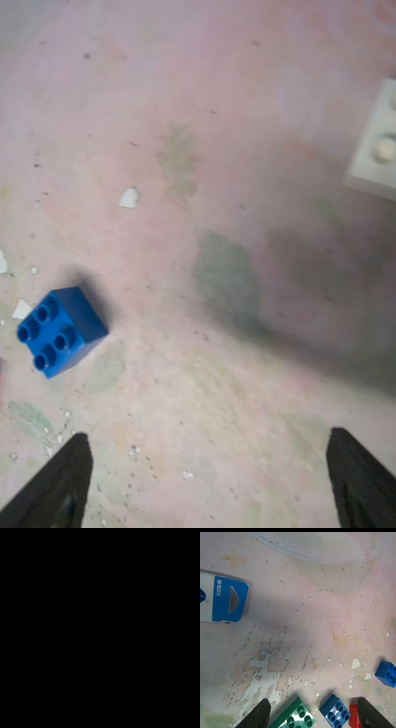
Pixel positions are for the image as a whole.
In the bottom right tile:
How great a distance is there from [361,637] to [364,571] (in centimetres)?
12.4

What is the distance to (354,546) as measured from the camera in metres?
0.206

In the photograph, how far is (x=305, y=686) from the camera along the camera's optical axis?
6.13 inches

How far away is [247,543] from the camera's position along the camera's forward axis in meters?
0.164

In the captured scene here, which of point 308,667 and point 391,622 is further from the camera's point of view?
point 391,622

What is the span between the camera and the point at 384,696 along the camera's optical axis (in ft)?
0.601

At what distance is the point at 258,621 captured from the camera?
0.504 feet

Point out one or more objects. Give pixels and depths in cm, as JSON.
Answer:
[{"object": "blue square studded brick", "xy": [335, 711], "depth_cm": 14.0}, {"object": "long green studded brick", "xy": [295, 715], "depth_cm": 13.2}, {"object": "red square studded brick", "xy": [353, 717], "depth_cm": 15.5}]

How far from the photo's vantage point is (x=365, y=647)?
0.610 feet

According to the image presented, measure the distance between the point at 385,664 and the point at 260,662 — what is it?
0.696 ft

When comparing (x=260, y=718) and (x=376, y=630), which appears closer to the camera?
(x=260, y=718)

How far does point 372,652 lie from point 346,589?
0.121 meters

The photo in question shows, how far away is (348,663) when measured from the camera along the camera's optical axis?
174mm

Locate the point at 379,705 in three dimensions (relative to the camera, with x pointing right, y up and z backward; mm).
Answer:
(153, -132, -178)

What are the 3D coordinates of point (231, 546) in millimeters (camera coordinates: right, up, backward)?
(-82, 98, -159)

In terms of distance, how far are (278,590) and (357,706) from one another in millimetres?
159

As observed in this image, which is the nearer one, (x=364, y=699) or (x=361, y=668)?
(x=364, y=699)

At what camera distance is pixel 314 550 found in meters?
0.185
